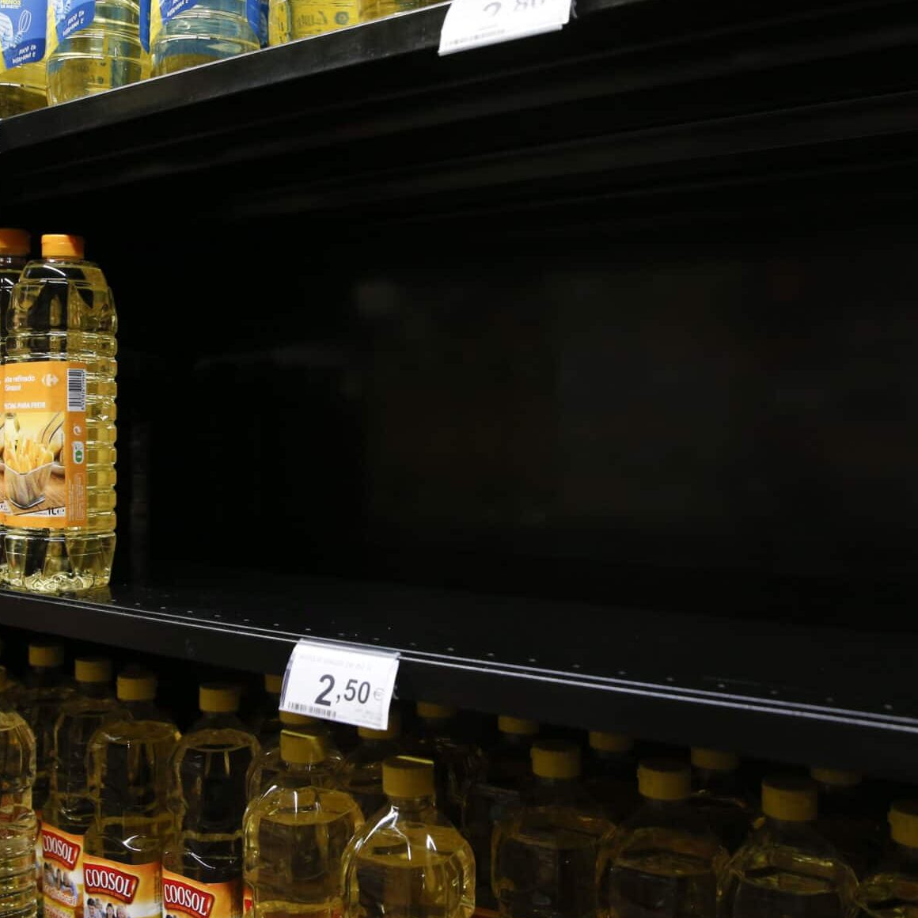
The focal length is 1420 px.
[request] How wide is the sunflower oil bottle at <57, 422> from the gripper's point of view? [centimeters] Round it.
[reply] 8
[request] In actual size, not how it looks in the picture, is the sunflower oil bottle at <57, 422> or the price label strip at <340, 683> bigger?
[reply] sunflower oil bottle
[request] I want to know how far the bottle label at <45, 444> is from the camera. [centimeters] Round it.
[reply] 104
